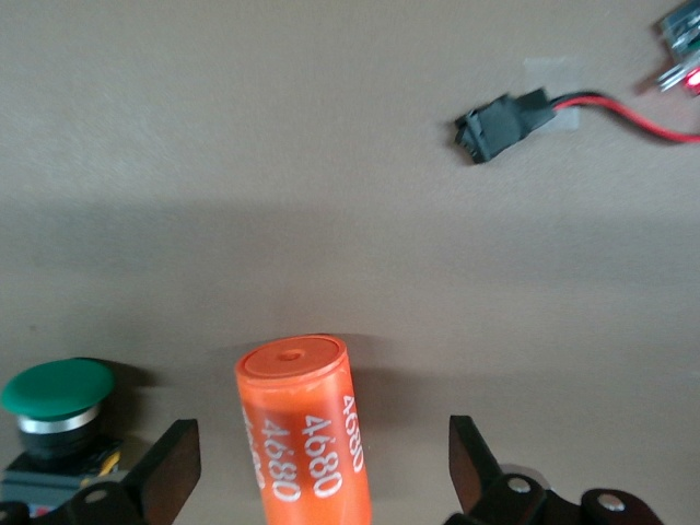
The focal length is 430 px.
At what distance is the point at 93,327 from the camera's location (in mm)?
196

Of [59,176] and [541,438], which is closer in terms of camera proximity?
[59,176]

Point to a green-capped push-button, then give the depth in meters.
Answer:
[56,409], 0.173 meters

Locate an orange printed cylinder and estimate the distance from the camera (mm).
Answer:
[302,426], 154 mm

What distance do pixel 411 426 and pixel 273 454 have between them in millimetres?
76

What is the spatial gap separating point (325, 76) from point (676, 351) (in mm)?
207

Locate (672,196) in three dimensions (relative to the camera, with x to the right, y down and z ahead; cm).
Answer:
(14.3, -3.2, 18.8)

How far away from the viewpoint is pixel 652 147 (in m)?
0.184

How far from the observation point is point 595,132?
0.599 ft

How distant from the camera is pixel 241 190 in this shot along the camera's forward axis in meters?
0.185

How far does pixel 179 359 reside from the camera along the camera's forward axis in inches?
7.84

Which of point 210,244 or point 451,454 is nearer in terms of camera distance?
point 451,454

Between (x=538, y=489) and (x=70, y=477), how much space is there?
18.6 centimetres

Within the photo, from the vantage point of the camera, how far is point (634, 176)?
0.186 meters

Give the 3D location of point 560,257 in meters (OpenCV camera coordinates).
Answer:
(0.095, -0.004, 0.193)

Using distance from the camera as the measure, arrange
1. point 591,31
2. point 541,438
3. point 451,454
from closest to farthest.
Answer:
point 451,454 < point 591,31 < point 541,438

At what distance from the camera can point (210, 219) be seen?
0.187 m

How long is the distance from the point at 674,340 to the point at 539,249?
0.082m

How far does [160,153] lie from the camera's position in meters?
0.182
